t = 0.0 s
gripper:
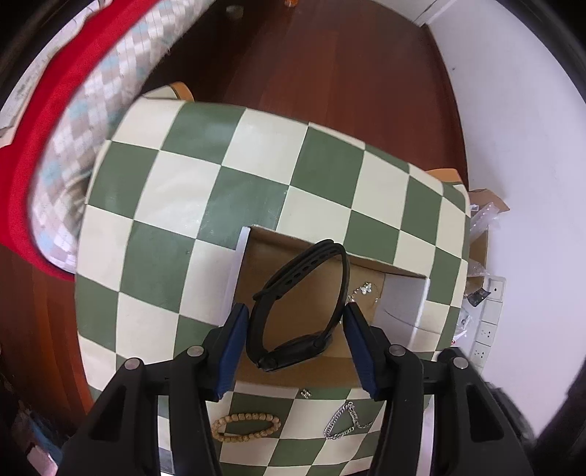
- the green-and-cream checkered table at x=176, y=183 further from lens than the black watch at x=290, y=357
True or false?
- True
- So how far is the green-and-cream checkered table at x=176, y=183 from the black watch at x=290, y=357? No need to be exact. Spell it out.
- Twenty centimetres
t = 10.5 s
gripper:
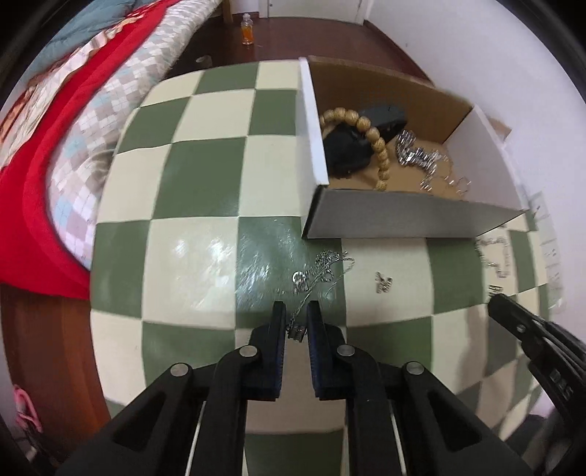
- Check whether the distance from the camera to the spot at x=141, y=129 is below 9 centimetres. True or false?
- False
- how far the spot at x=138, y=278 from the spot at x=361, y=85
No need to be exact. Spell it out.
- Twenty-four centimetres
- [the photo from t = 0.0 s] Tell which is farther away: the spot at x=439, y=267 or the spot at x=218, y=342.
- The spot at x=439, y=267
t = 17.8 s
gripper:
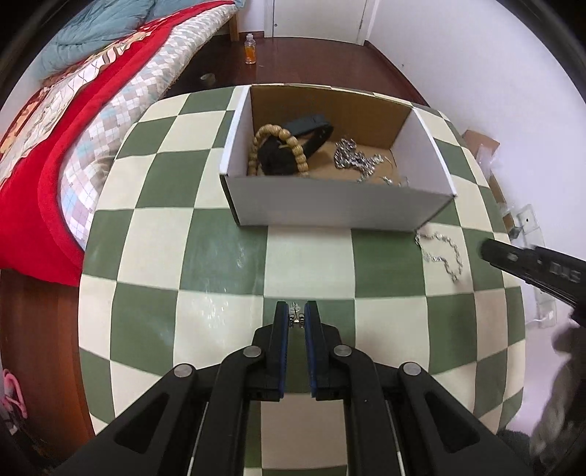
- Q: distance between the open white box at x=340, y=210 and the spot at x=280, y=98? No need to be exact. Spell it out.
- Thirteen centimetres
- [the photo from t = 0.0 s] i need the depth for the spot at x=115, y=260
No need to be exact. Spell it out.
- Eighteen centimetres
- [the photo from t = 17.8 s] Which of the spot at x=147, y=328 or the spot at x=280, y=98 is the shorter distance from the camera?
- The spot at x=147, y=328
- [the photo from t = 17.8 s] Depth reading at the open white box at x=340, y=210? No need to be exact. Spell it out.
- Seventeen centimetres
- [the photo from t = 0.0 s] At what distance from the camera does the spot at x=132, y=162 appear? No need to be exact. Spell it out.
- Nineteen centimetres
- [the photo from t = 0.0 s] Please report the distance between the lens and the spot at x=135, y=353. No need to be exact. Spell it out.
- Nineteen centimetres
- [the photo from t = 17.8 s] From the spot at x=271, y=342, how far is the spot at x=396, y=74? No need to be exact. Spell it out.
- One hundred eighty-five centimetres
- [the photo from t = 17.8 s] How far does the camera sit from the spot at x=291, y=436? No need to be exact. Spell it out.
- Fourteen centimetres
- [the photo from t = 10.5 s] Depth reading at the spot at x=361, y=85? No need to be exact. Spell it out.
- Fourteen centimetres
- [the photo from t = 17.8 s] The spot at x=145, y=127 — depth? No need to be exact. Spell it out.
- Twenty-four centimetres
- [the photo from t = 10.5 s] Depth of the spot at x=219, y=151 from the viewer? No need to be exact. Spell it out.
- Eighteen centimetres
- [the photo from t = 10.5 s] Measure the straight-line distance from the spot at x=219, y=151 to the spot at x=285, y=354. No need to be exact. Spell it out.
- Seventeen centimetres
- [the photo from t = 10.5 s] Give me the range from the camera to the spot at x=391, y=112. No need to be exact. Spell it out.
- Fourteen centimetres
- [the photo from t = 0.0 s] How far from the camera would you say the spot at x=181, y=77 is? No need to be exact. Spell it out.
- Fifty-seven centimetres
